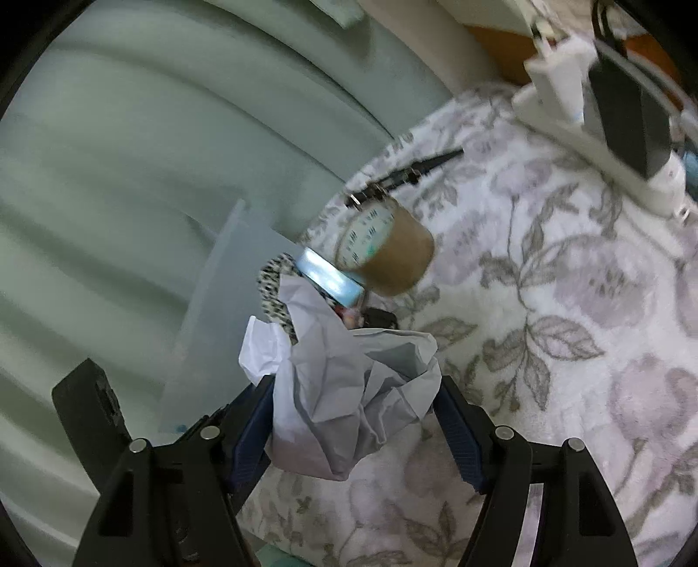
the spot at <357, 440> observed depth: 9 cm.
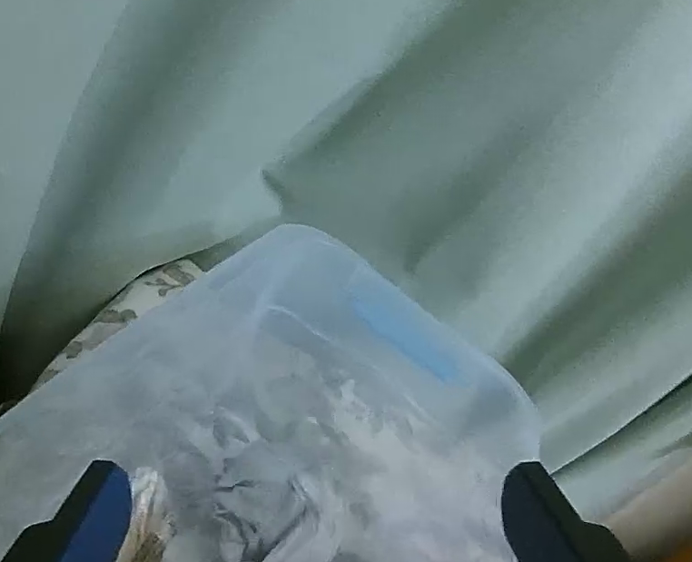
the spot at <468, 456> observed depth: 36 cm.
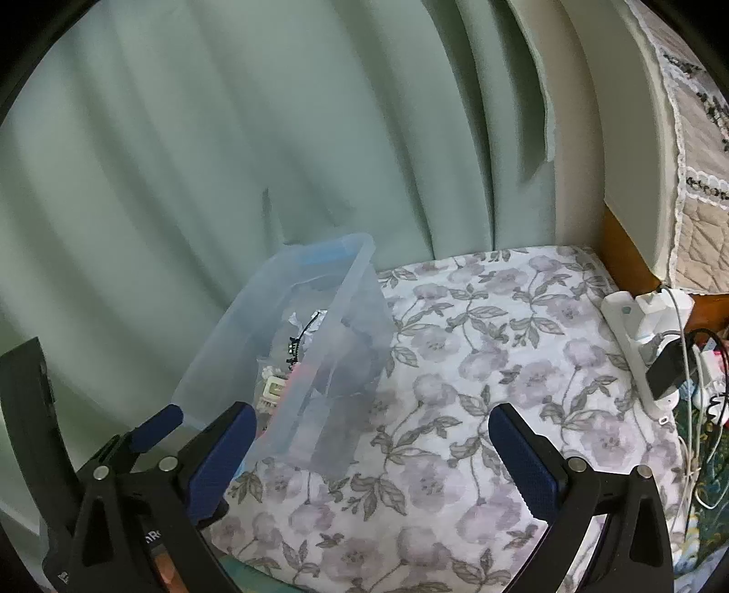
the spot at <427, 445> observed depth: 31 cm.
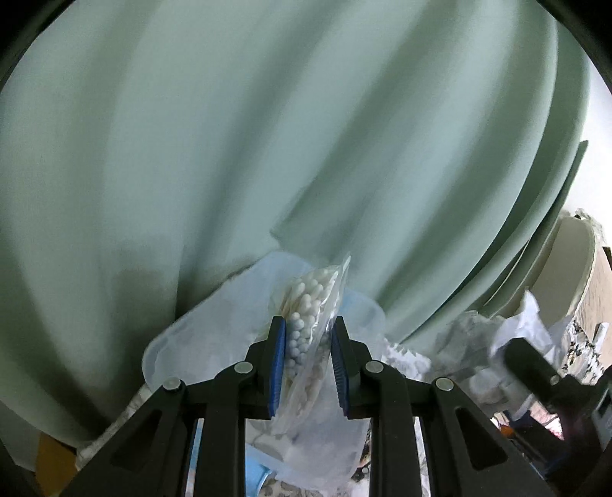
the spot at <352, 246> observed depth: 45 cm.
